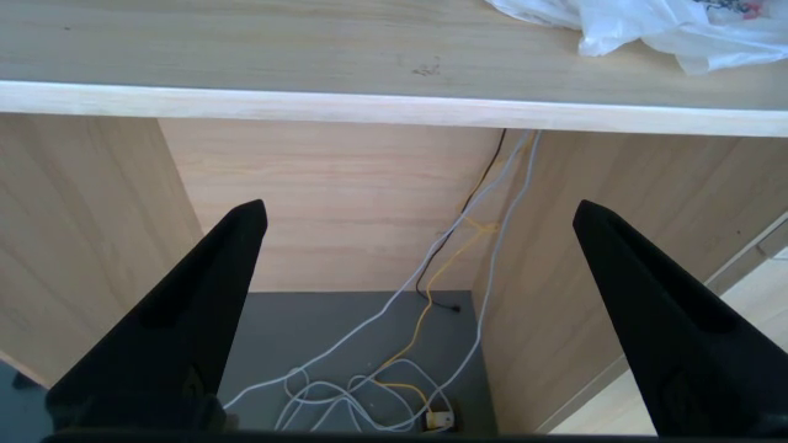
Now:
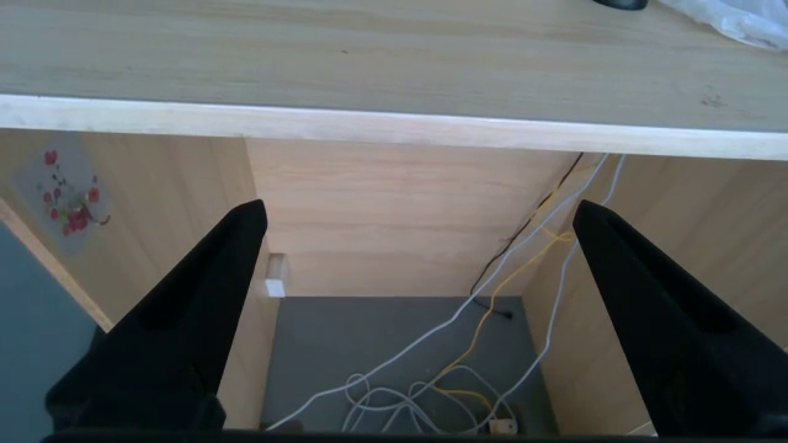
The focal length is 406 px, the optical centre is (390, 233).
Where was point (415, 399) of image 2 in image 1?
[353, 392]
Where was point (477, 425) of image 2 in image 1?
[412, 417]
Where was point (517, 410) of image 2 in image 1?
[456, 403]
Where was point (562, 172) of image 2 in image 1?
[486, 163]
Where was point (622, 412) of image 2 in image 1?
[541, 403]
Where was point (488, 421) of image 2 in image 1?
[423, 414]
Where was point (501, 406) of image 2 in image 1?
[439, 399]
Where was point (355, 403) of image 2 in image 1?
[292, 396]
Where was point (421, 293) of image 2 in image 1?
[368, 288]
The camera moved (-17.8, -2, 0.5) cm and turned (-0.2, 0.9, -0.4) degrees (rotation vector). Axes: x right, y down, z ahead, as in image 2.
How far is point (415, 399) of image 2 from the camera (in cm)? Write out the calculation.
In image 1: (353, 392)
Lens distortion: small
With the camera's turn undone = (353, 392) rotated by (0.2, -0.9, 0.4) degrees = (346, 390)
Parallax in x = 346 − 415 = -69 px
Pixels from centre = 346 − 390 = -44 px
Depth = (focal length × move right − pixels from centre × move ahead) / parallax = (406 × (-17.8) − (-44) × 0.5) / (-69) = (-7226.8 − (-22)) / (-69) = -7204.8 / (-69) = 104.4 cm
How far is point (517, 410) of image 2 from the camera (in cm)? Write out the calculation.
In image 1: (456, 403)
Lens distortion: small
With the camera's turn undone = (456, 403) rotated by (0.2, -0.9, 0.4) degrees = (448, 401)
Parallax in x = 448 − 517 = -69 px
Pixels from centre = 448 − 390 = 58 px
Depth = (focal length × move right − pixels from centre × move ahead) / parallax = (406 × (-17.8) − 58 × 0.5) / (-69) = (-7226.8 − 29) / (-69) = -7255.8 / (-69) = 105.2 cm
